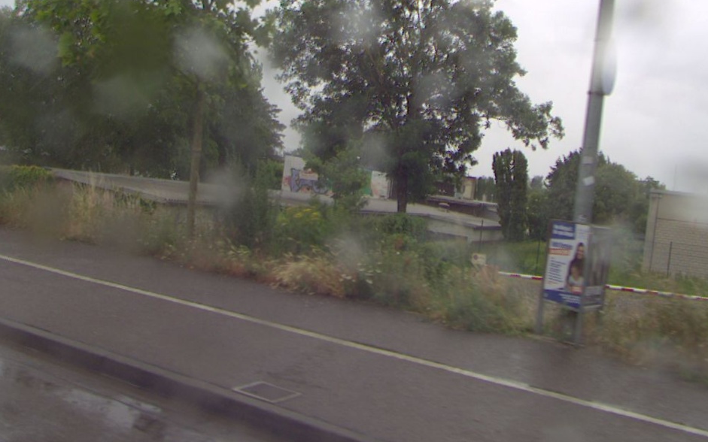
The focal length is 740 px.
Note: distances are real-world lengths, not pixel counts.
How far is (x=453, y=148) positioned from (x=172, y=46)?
2901 centimetres

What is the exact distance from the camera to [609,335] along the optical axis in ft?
26.1

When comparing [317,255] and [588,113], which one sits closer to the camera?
[588,113]

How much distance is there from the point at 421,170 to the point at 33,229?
1028 inches

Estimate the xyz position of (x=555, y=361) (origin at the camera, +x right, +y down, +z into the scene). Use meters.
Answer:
(1.92, 1.30, 7.29)

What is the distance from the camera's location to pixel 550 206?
188 feet

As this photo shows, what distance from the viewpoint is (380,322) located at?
802 cm

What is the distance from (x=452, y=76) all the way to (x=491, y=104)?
123 inches

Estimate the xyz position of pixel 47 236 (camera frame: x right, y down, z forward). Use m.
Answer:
(-4.88, 0.23, 11.55)

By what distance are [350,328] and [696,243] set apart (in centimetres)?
3267

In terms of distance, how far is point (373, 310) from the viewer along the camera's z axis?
865 cm

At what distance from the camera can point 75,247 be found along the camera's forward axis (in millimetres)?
10657

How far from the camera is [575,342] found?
314 inches

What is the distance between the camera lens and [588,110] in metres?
8.04

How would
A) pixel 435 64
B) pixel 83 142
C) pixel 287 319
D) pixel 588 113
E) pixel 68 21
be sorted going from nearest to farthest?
pixel 287 319, pixel 588 113, pixel 68 21, pixel 435 64, pixel 83 142

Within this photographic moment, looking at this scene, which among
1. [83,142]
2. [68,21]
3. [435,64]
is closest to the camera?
[68,21]

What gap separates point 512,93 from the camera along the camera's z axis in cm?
3529

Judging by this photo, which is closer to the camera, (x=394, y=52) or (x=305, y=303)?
(x=305, y=303)

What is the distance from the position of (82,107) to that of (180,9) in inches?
1571

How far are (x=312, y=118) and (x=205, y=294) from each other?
28985 millimetres

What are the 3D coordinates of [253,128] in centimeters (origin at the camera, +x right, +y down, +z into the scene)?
(-886, -774, 6427)

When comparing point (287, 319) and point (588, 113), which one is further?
point (588, 113)

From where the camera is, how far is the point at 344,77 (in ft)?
121
